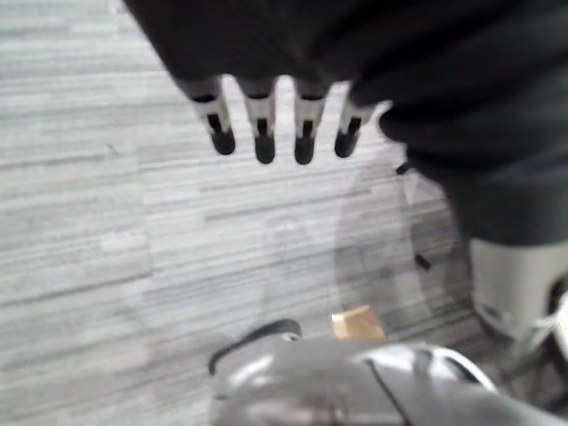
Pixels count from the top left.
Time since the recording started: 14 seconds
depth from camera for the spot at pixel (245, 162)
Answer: 0.557 m or so.
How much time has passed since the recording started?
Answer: 14 seconds
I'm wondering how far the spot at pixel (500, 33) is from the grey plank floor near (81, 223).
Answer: Estimated: 0.572 m.
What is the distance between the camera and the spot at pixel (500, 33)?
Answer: About 0.051 m.
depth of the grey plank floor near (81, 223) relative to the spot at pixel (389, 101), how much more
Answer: The gap is 0.387 m.
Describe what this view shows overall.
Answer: The camera looks down at a light grey floor with streaky, plank-like lines. A black robotic hand with four dark-tipped fingers reaches in from the top, and glossy grey machine parts fill the bottom. A small tan object sits near the bottom, and the picture is somewhat blurry.
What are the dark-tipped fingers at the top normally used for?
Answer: Gripping and holding objects
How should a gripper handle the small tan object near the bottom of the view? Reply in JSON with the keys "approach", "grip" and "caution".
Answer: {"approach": "come down slowly from above", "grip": "close gently on opposite sides", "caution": "avoid hitting the glossy grey parts beside it"}
